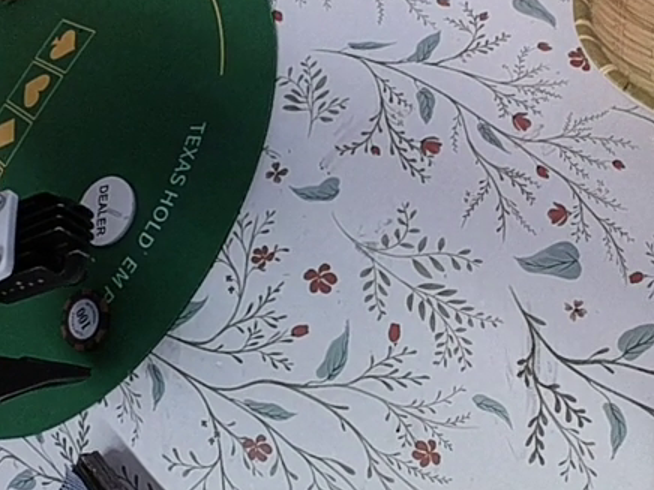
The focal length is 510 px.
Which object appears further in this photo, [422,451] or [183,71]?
[183,71]

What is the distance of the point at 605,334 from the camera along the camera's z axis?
0.23 metres

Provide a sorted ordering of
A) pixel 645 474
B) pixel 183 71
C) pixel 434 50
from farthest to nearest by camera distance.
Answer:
pixel 183 71 > pixel 434 50 > pixel 645 474

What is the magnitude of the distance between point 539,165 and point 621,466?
6.30 inches

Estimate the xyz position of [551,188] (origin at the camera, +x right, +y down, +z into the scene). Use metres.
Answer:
(0.118, -0.031, 0.251)

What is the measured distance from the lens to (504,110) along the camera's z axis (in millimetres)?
268

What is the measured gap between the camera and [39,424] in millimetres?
287

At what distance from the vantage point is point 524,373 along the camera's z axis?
23.1 centimetres

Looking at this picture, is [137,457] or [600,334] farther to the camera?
[137,457]

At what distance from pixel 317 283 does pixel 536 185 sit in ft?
0.42

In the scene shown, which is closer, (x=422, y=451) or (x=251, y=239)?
(x=422, y=451)

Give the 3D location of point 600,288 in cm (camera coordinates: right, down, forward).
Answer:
(13.8, 2.0, 23.2)

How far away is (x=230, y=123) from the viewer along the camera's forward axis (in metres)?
0.31

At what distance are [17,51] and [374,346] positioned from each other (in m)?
0.41

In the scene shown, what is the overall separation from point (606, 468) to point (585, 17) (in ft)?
0.75

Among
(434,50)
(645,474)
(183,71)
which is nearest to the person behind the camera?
(645,474)

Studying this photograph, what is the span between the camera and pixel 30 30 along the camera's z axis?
1.300 ft

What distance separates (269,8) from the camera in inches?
12.77

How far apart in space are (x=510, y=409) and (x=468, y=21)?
224mm

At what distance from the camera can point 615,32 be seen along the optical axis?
9.57 inches

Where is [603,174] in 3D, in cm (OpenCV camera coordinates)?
(14.8, -3.9, 24.5)

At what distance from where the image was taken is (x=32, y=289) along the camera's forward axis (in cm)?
18.4

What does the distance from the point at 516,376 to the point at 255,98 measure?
0.22 m
